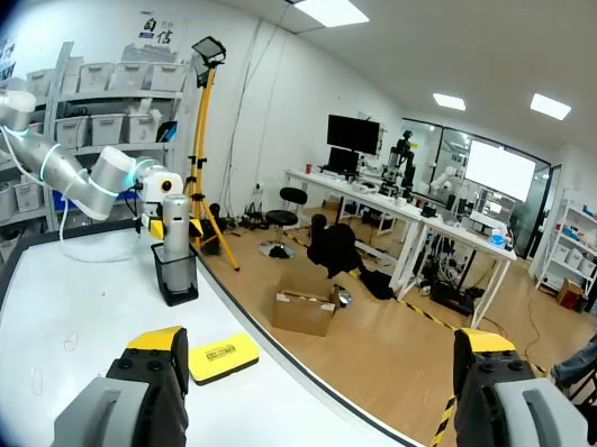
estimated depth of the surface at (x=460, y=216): 2.0 m.
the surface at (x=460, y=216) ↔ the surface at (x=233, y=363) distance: 2.4 m.
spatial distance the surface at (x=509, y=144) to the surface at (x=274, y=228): 5.2 m.
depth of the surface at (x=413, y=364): 1.1 m.
